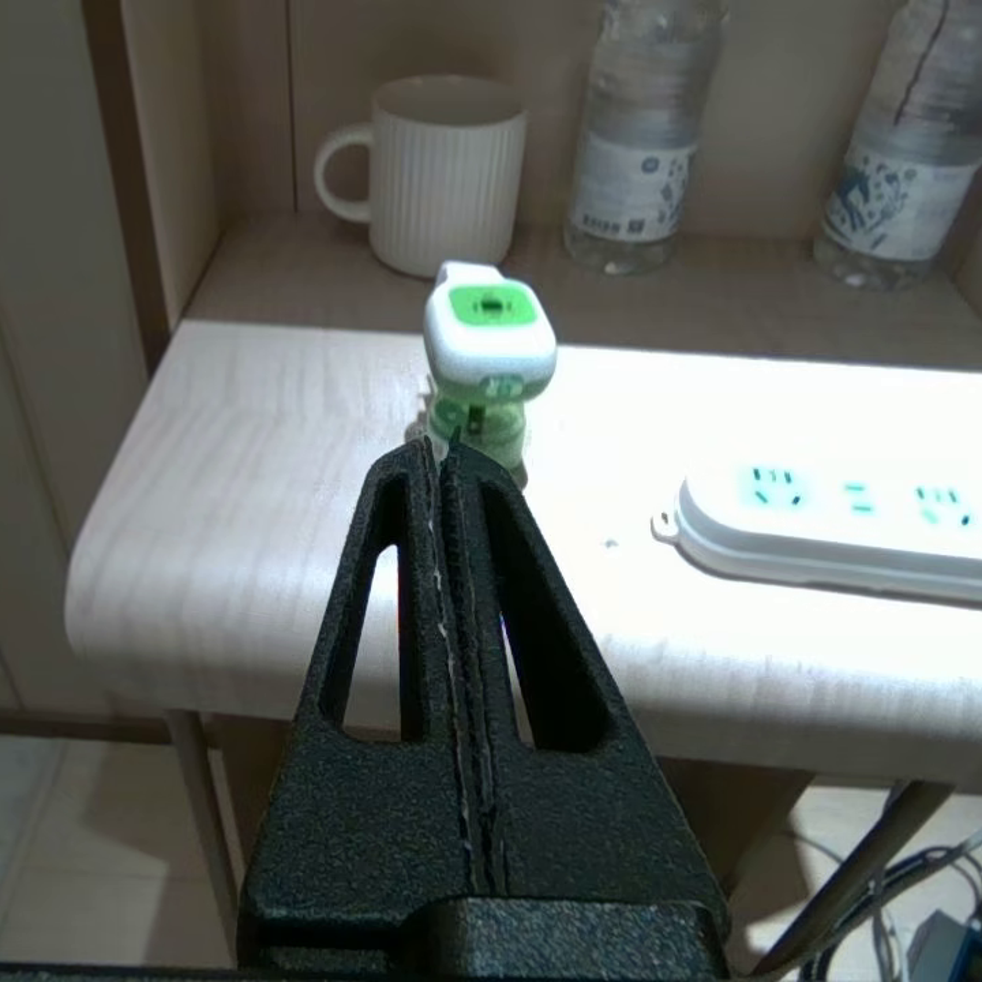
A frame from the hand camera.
Seen from the camera, in which direction would pushing the power strip sideways never bring it nearer to the ribbed white mug: right or left?
Options: right | left
right
Along the camera's left-right direction, which way would the power strip have to move to get closer to the ribbed white mug: left or right?
Options: right | left
left
Turn the image upside down: which of the power strip or the ribbed white mug would now appear lower?
Options: the ribbed white mug | the power strip
the ribbed white mug
